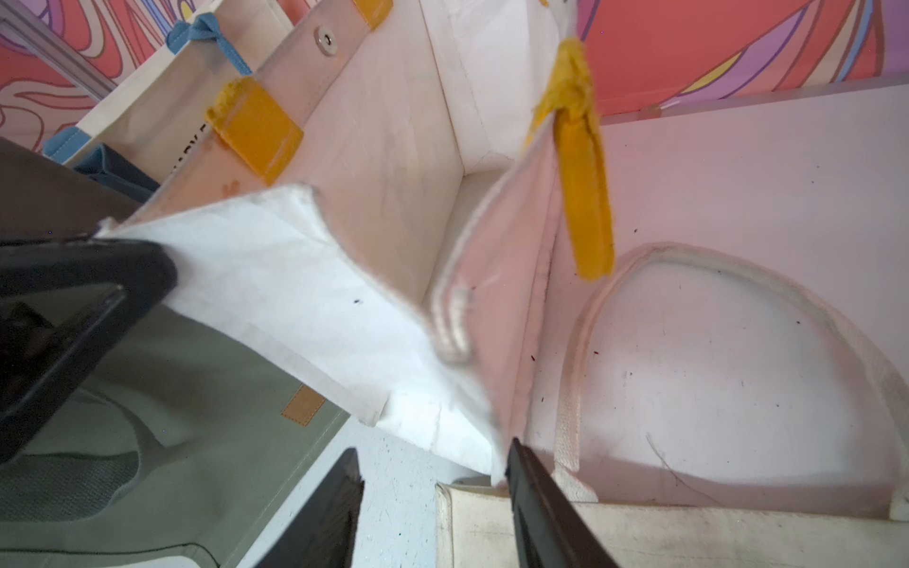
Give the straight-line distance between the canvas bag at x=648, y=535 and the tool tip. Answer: 21.7 centimeters
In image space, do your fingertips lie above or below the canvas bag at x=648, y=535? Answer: above
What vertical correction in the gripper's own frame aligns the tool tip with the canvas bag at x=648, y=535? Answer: down by 15.2 centimeters
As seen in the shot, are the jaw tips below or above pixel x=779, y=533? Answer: above
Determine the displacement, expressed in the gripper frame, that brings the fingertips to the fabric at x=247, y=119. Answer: left by 9.7 centimeters, then up by 8.6 centimeters, then forward by 11.3 centimeters
